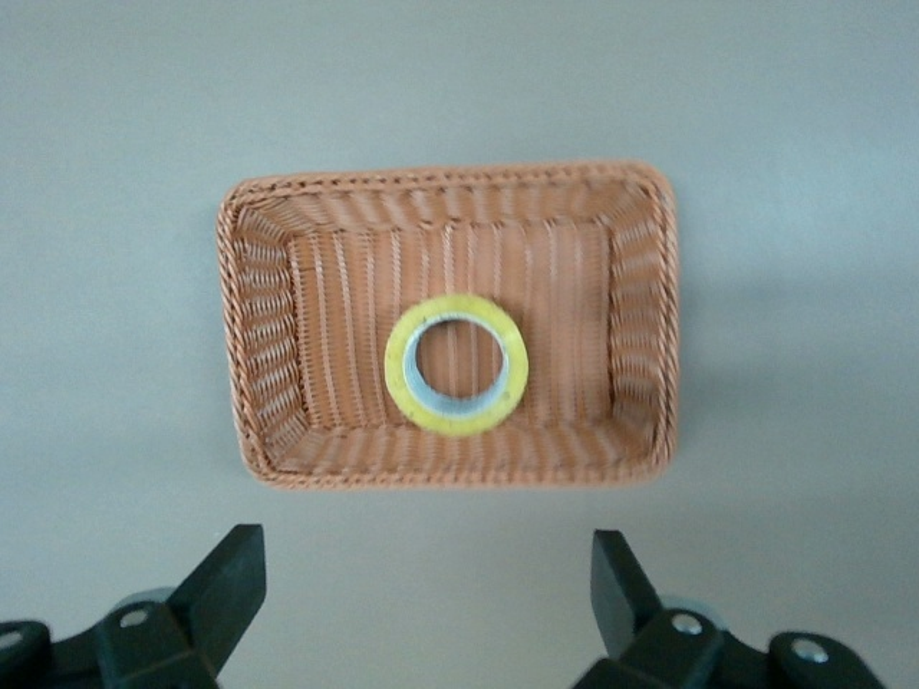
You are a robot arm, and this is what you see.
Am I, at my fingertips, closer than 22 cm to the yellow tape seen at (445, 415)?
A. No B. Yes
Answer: A
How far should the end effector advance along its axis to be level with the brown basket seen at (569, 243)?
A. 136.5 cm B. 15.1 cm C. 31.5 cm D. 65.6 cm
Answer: C
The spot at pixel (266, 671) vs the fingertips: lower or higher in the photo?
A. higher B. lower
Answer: B
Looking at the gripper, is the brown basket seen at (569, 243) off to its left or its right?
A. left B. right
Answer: B
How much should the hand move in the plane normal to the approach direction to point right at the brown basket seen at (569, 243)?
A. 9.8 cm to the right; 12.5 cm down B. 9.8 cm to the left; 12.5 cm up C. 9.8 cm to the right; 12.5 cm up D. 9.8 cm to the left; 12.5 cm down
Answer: C
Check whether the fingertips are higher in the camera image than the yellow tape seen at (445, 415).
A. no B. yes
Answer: A
